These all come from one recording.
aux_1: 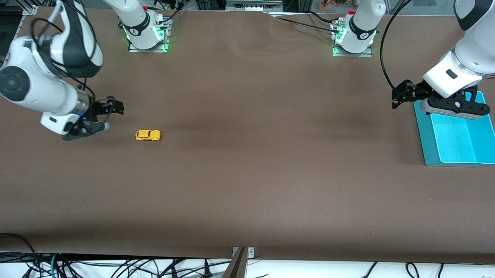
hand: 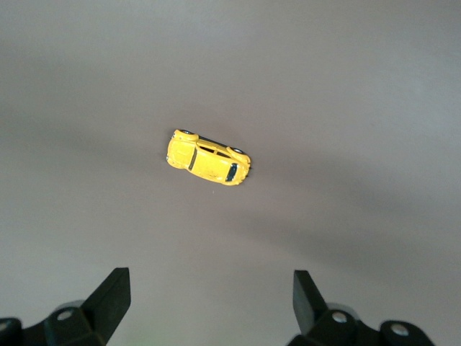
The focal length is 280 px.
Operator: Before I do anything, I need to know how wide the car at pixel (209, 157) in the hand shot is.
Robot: About 4.8 centimetres.
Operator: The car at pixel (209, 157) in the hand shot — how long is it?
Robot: It's 10.7 centimetres long.
